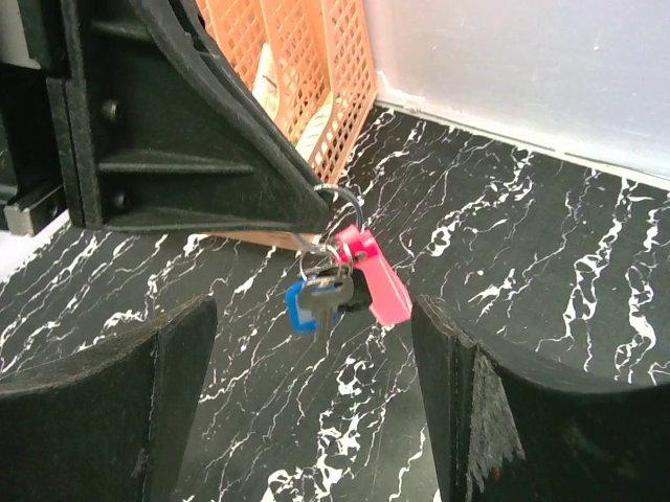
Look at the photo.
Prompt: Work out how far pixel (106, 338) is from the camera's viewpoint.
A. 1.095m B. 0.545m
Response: B

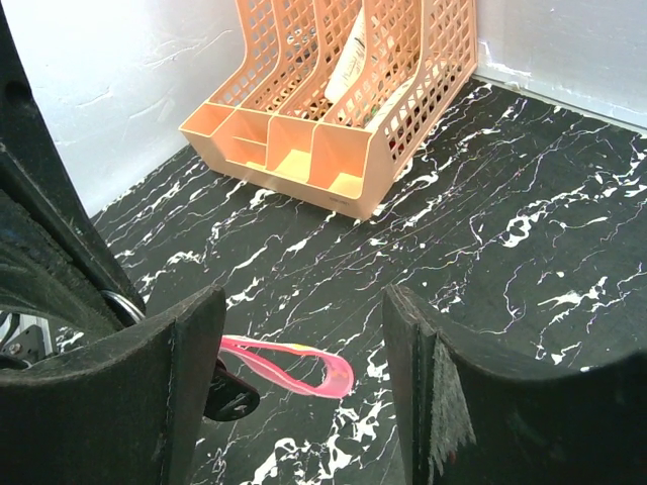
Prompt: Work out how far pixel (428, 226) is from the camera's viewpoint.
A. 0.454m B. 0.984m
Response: A

